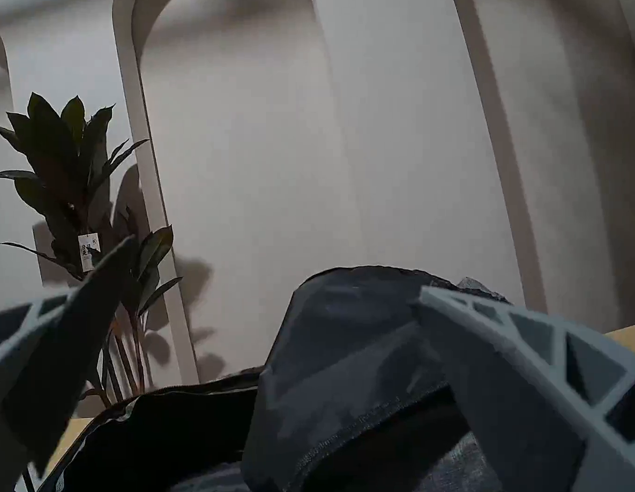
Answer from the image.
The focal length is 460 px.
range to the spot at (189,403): 0.47m
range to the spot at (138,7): 1.74m
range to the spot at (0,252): 1.86m
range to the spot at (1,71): 1.76m
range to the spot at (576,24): 1.73m
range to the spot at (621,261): 1.85m
